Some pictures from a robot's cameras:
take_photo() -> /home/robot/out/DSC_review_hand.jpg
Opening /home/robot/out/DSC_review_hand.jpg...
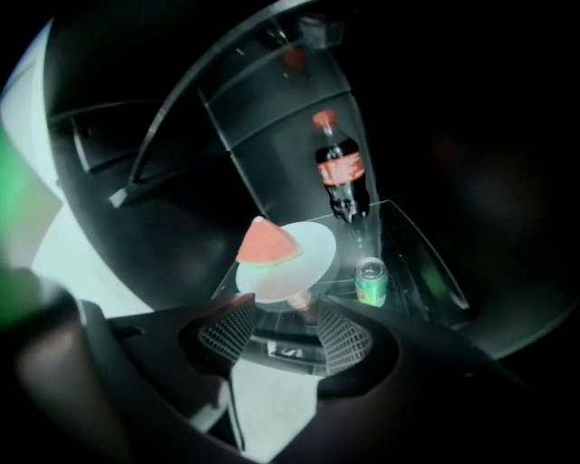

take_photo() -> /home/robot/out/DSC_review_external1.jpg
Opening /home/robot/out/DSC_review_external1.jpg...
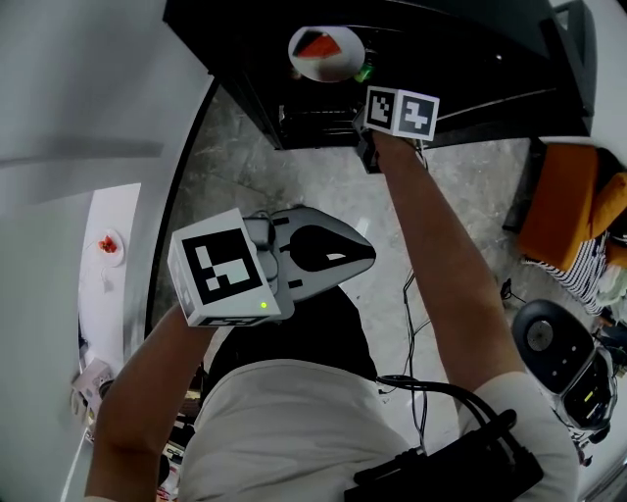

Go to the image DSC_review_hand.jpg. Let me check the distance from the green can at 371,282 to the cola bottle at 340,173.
19.2 centimeters.
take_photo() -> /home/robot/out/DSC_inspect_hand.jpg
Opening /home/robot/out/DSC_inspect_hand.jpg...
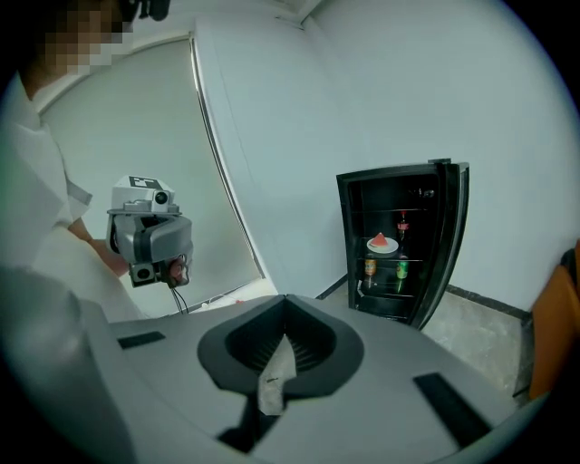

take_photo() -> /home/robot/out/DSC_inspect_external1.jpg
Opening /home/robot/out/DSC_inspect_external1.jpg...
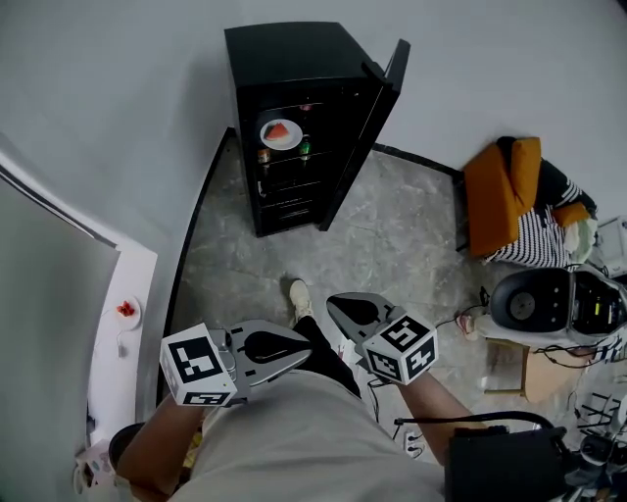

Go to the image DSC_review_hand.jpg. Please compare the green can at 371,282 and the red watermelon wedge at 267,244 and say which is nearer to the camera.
The red watermelon wedge.
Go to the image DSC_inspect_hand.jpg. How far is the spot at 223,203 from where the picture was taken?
83.7 centimeters.
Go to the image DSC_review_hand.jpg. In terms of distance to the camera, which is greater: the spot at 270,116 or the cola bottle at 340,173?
The spot at 270,116.
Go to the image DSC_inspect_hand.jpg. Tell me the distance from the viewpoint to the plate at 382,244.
58.3 centimeters.
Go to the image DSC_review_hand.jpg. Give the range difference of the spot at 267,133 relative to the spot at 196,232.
5.6 centimeters.
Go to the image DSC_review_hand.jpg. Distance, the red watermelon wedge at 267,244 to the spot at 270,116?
25.7 centimeters.
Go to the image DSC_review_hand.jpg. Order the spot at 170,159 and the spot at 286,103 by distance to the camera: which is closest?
The spot at 170,159.
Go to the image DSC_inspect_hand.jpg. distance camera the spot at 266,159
71.8 centimeters.
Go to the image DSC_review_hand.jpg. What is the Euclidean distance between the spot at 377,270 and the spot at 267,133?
34.7 centimeters.
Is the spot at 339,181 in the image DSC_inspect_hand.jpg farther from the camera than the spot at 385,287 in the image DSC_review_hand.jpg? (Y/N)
Y.
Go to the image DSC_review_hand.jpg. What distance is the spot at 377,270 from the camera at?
21.9 centimeters.
